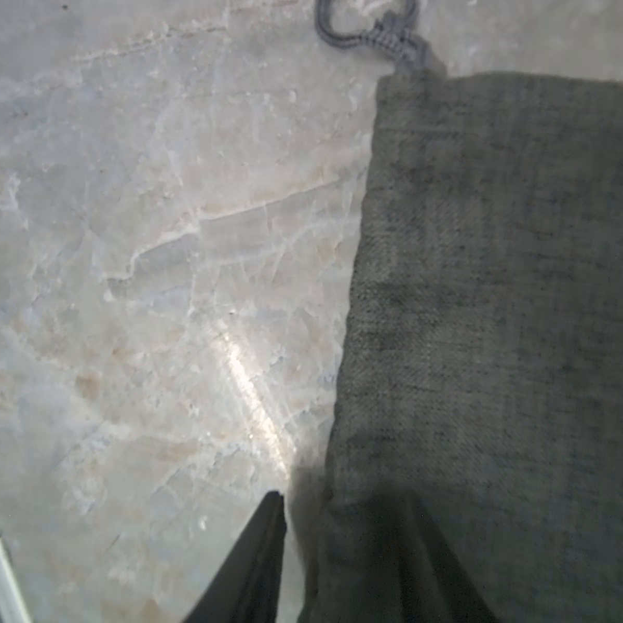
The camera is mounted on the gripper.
1. Are the gripper and the cloth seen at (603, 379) aligned to within 3 centimeters? True or false?
False.
2. tcp to the cloth along the approach axis, how far
Answer in centimetres.
1
